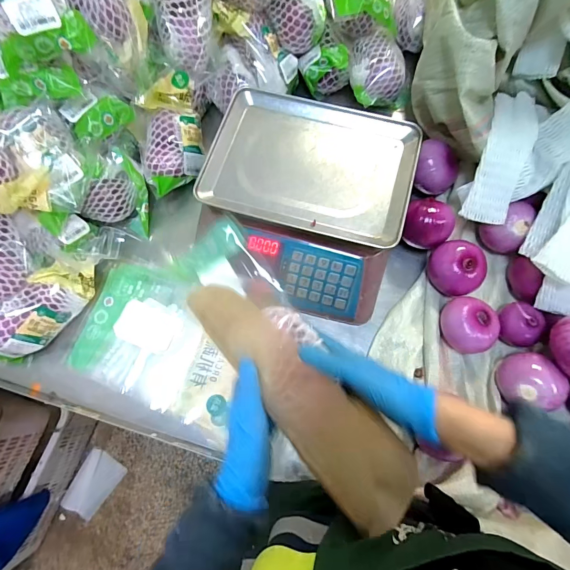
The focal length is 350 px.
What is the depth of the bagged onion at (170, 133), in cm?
64.1
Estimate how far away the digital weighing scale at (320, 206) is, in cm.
59.2
